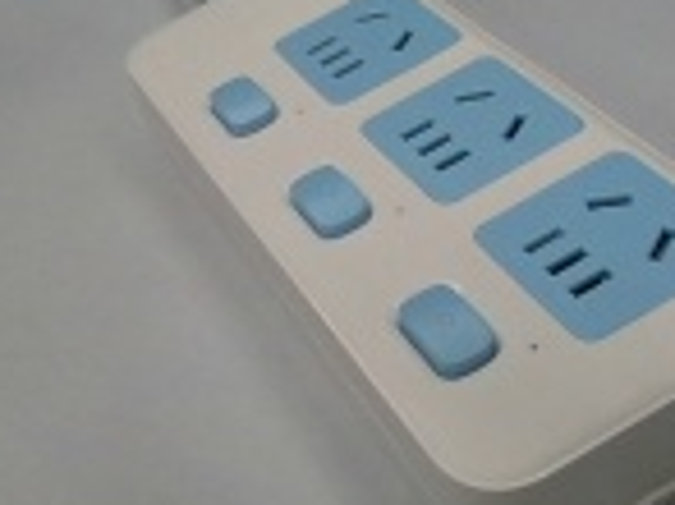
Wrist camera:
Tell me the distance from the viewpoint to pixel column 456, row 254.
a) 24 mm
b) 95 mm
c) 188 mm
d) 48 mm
c)
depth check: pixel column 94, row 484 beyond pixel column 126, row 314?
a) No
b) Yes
a)
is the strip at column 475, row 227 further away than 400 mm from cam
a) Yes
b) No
b)
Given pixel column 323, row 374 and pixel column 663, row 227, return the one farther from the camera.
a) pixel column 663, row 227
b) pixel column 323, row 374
b)
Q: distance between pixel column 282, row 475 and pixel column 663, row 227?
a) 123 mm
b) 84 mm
b)
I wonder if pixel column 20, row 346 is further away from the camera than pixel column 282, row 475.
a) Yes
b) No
a)
